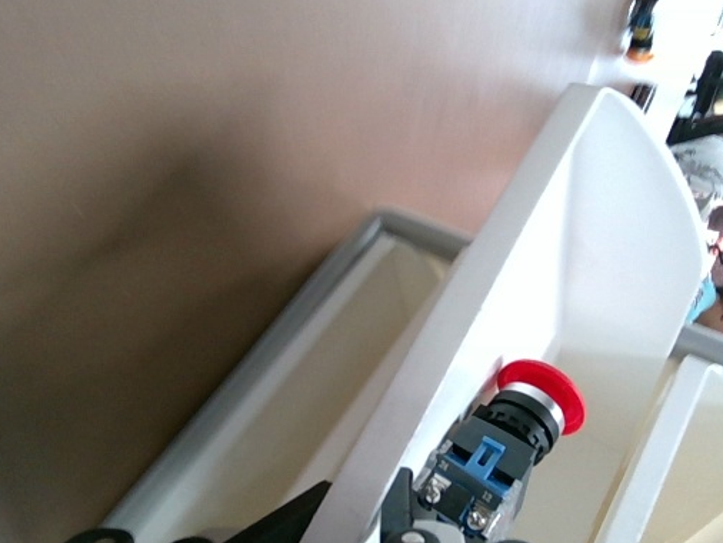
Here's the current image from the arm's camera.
Operator: does pixel <25, 499> sit closer to the lens than pixel <375, 289> does
A) Yes B) No
Robot: A)
Operator: Does pixel <500, 473> lie beyond 10 centimetres of the camera?
A) No B) Yes
Robot: B)
Operator: Which is farther from the spot the photo was taken from, pixel <130, 337> or pixel <413, 303>?
A) pixel <130, 337> B) pixel <413, 303>
Robot: B)
Operator: Q: distance between pixel <639, 349> and pixel <130, 337>?
A) 12.9 centimetres B) 53.0 centimetres C) 26.2 centimetres D) 107.3 centimetres
Robot: C)
